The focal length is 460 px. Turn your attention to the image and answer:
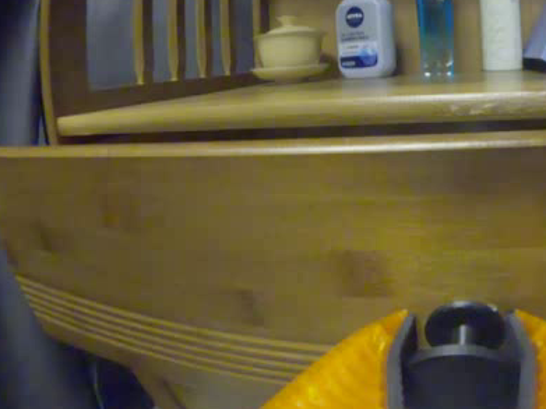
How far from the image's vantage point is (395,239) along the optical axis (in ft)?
0.53

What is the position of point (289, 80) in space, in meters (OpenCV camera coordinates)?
(0.013, -0.150, 0.476)

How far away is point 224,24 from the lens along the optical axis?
47.9 cm

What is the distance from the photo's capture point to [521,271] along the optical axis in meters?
0.15

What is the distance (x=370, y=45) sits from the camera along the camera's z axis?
433mm

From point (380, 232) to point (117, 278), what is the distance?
144mm

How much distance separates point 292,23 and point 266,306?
39.9 cm

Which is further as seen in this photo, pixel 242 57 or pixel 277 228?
pixel 242 57

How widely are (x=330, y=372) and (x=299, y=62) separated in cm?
41.6

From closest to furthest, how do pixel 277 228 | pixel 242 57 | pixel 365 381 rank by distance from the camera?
pixel 365 381
pixel 277 228
pixel 242 57

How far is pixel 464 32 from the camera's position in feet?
1.51

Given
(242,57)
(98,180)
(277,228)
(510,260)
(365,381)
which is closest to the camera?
(365,381)

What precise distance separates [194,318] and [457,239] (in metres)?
0.13

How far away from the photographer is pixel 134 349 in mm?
245

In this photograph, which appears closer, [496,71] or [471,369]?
[471,369]

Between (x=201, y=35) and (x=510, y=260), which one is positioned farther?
(x=201, y=35)

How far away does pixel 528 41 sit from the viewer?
1.353ft

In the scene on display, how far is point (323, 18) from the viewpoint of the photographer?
20.81 inches

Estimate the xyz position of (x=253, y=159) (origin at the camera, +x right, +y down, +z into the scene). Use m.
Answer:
(-0.008, -0.019, 0.174)

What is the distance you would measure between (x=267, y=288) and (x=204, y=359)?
7.0cm

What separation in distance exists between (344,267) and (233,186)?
55mm

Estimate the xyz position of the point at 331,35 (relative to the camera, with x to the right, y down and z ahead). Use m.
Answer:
(0.062, -0.237, 0.531)

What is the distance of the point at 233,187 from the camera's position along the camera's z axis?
0.18m
